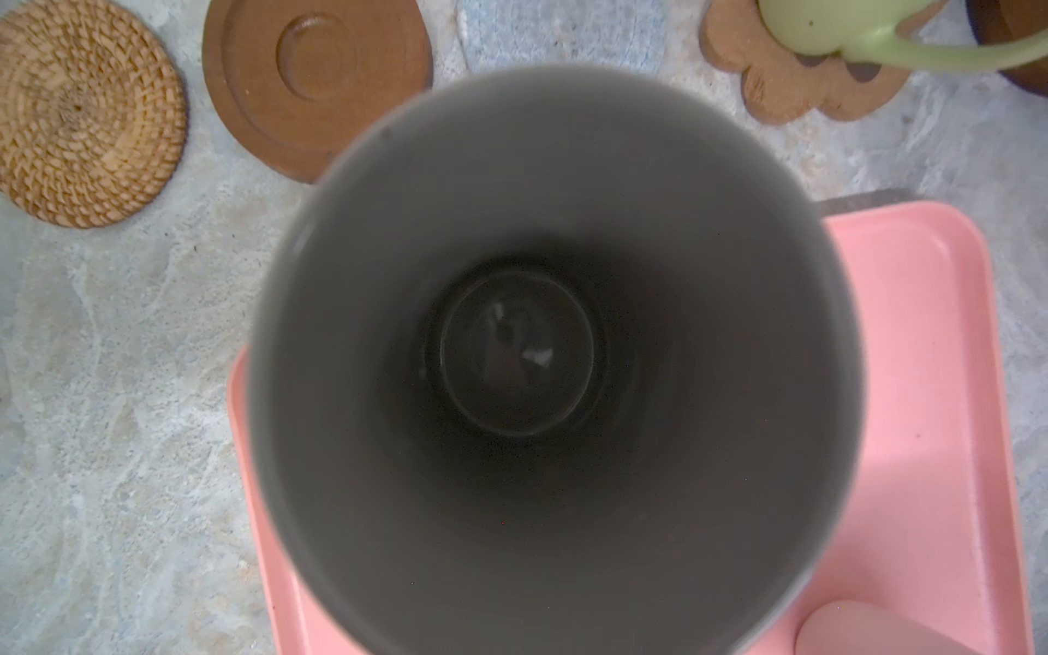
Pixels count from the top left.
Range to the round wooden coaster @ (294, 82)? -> About 184 mm.
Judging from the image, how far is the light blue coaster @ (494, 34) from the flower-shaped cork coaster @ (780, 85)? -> About 149 mm.
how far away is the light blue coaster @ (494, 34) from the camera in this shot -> About 188 mm.
